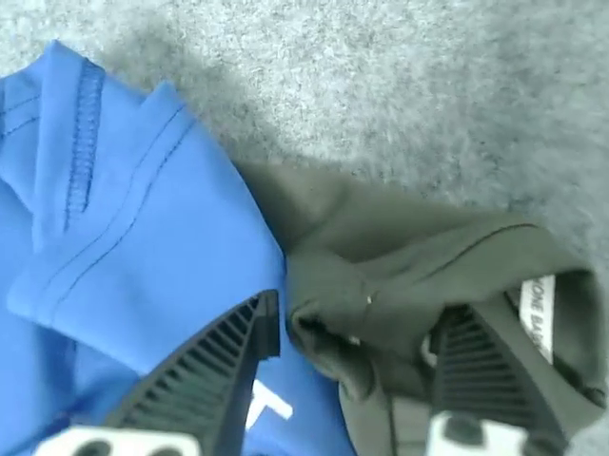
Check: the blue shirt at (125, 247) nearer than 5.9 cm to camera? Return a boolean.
False

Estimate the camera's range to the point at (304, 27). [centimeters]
Depth: 17.6 cm.

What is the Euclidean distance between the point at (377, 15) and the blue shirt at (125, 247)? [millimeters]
Roughly 128 mm in a straight line.

